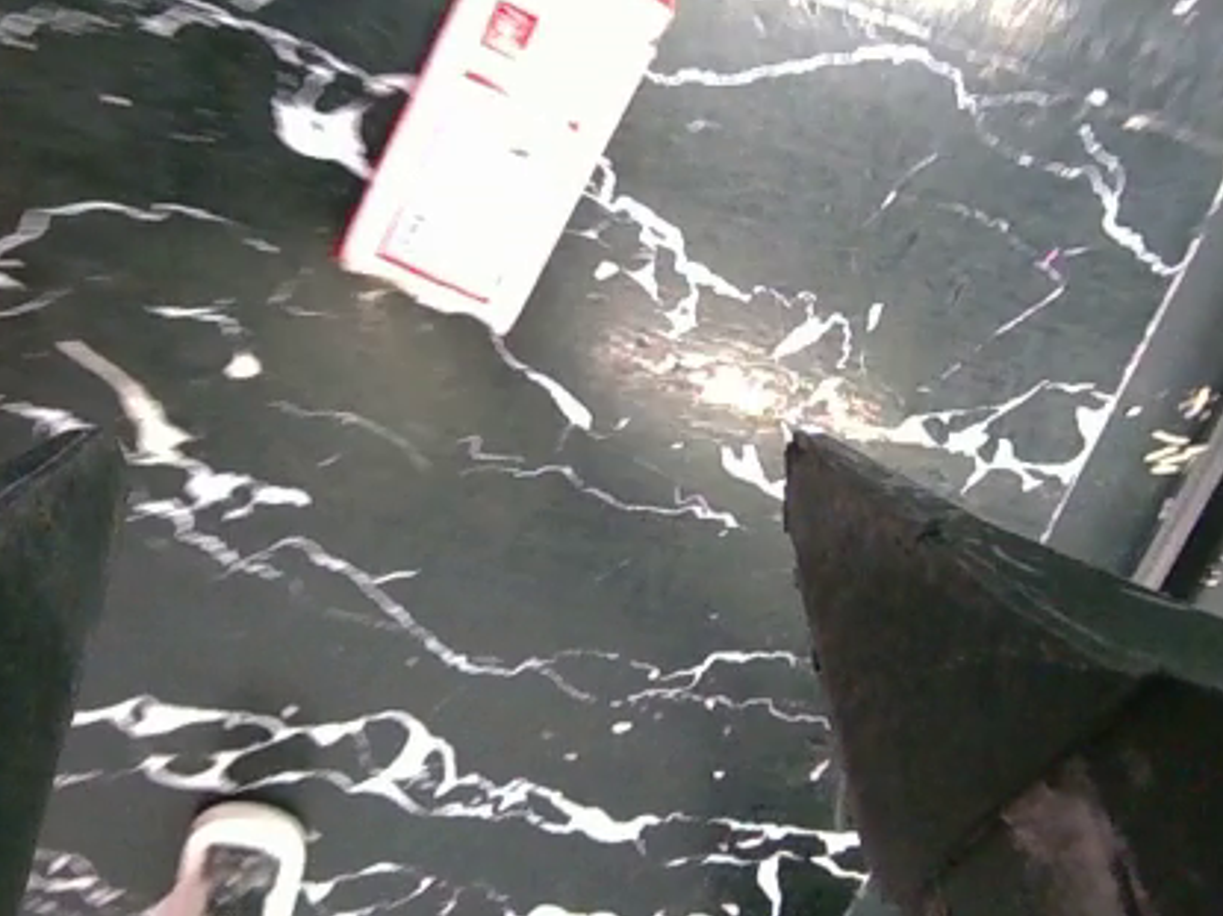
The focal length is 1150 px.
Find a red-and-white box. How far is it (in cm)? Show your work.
Position in the image: (546, 45)
Opposite edges: (417, 84), (591, 171)
Size in the image = √((591 - 417)² + (171 - 84)²) = 195 px
Physical size ≈ 3.9 cm
Depth = focal length · physical size / size in the image = 1150 · 3.9 / 195 = 23.0 cm
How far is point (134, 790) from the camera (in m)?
0.293
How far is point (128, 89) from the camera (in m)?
0.239
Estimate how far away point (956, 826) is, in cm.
9.7
